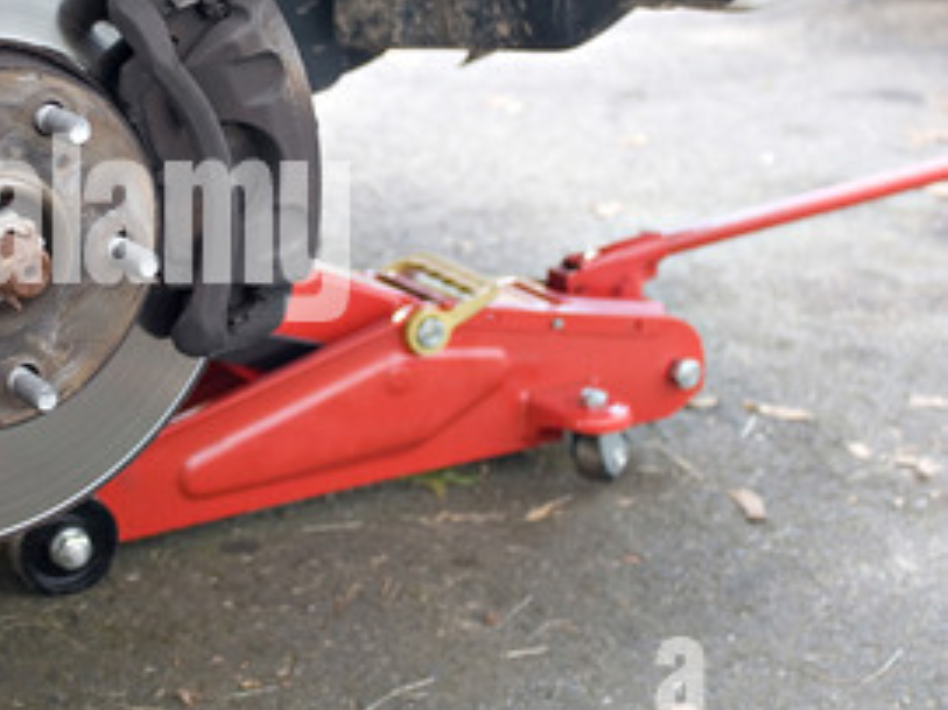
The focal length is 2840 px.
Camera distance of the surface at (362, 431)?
63 in.

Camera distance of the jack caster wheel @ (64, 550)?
60 in.

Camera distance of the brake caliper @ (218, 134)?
47 in.

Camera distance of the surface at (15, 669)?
58 in.

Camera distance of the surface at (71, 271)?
47 in.

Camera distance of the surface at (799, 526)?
63 in.

